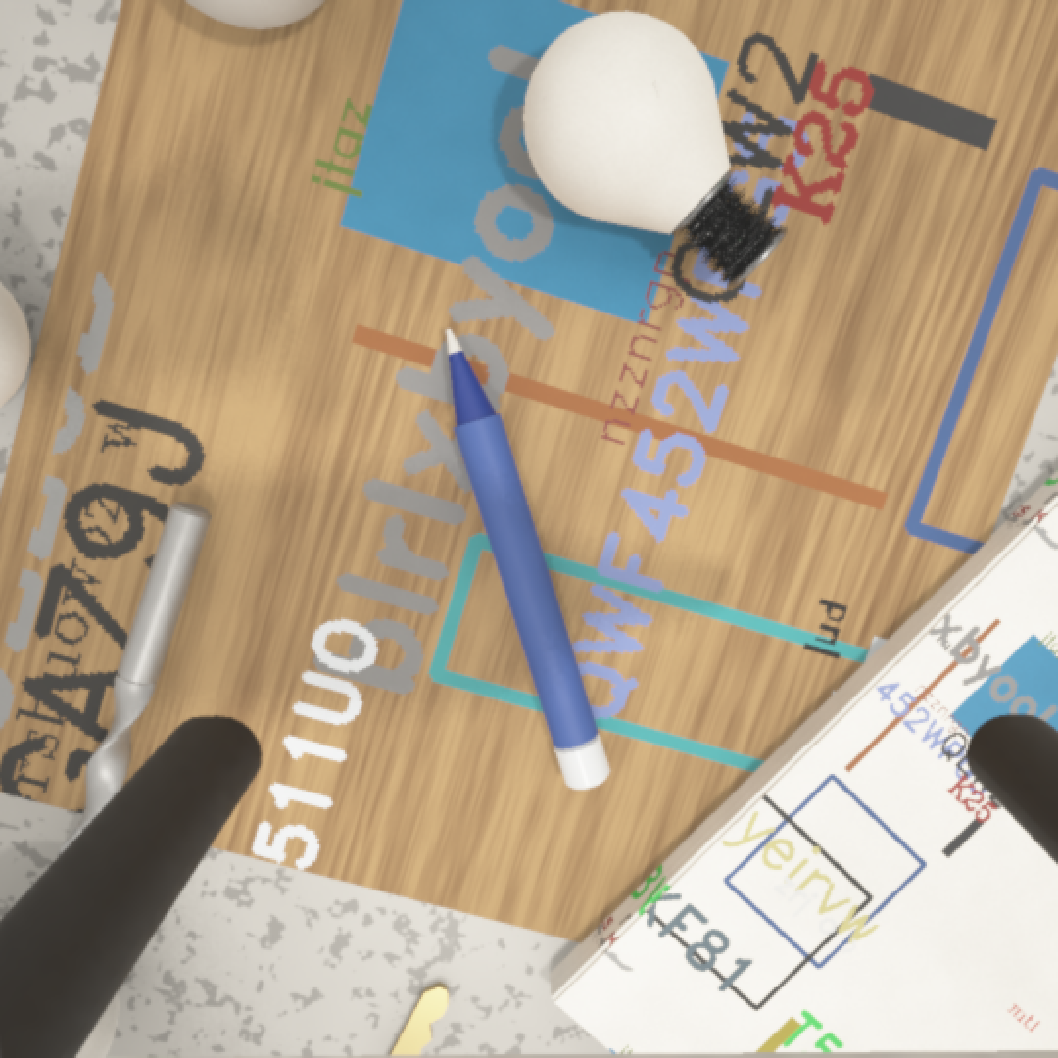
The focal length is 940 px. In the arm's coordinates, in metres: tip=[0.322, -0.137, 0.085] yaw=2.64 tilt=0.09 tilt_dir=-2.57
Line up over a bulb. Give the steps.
Bulb: pixel (641, 140)
Going straight down, the gripper lands at: (571, 614)
Offset right in the image ≈ 0.010 m
Offset up in the image ≈ 0.097 m
Image right, in the arm's axes = (cos(yaw), sin(yaw)) = (cos(2.64), sin(2.64)) = (-0.877, 0.481)
Image up, in the arm's axes = (-sin(yaw), cos(yaw)) = (-0.481, -0.877)
Move = offset right × image right + offset up × image up = 0.010 × (-0.877, 0.481) + 0.097 × (-0.481, -0.877) = (-0.055, -0.080) m
Goal = tip + move = (0.322, -0.137) + (-0.055, -0.080) = (0.267, -0.217) m
Distance to move = √((-0.055)² + (-0.080)²) = 0.097 m
Already lined up (within 0.02 m)? 0.097 ≥ 0.02, so no
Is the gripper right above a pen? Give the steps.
Pen: pixel (526, 577)
Going straight down, the gripper lands at: (571, 614)
Offset right in the image ≈ -0.011 m
Offset up in the image ≈ 0.011 m
Image right, in the arm's axes = (cos(yaw), sin(yaw)) = (cos(2.64), sin(2.64)) = (-0.877, 0.481)
Image up, in the arm's axes = (-sin(yaw), cos(yaw)) = (-0.481, -0.877)
Move = offset right × image right + offset up × image up = -0.011 × (-0.877, 0.481) + 0.011 × (-0.481, -0.877) = (0.004, -0.015) m
Goal = tip + move = (0.322, -0.137) + (0.004, -0.015) = (0.326, -0.152) m
Distance to move = √(0.004² + (-0.015)²) = 0.016 m
Lined up (within 0.02 m)? 0.016 < 0.02, so yes
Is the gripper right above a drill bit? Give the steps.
Drill bit: pixel (145, 651)
Going straight down, the gripper lands at: (571, 614)
Offset right in the image ≈ -0.093 m
Offset up in the image ≈ -0.004 m
Image right, in the arm's axes = (cos(yaw), sin(yaw)) = (cos(2.64), sin(2.64)) = (-0.877, 0.481)
Image up, in the arm's axes = (-sin(yaw), cos(yaw)) = (-0.481, -0.877)
Move = offset right × image right + offset up × image up = -0.093 × (-0.877, 0.481) + (-0.004) × (-0.481, -0.877) = (0.083, -0.041) m
Goal = tip + move = (0.322, -0.137) + (0.083, -0.041) = (0.405, -0.178) m
Distance to move = √(0.083² + (-0.041)²) = 0.093 m
Lined up (within 0.02 m)? 0.093 ≥ 0.02, so no
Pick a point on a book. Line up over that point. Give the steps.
Book: pixel (913, 855)
Going straight down, the gripper lands at: (571, 614)
Offset right in the image ≈ 0.080 m
Offset up in the image ≈ -0.056 m
Image right, in the arm's axes = (cos(yaw), sin(yaw)) = (cos(2.64), sin(2.64)) = (-0.877, 0.481)
Image up, in the arm's axes = (-sin(yaw), cos(yaw)) = (-0.481, -0.877)
Move = offset right × image right + offset up × image up = 0.080 × (-0.877, 0.481) + (-0.056) × (-0.481, -0.877) = (-0.043, 0.088) m
Goal = tip + move = (0.322, -0.137) + (-0.043, 0.088) = (0.279, -0.049) m
Distance to move = √((-0.043)² + 0.088²) = 0.098 m
Already lined up (within 0.02 m)? 0.098 ≥ 0.02, so no
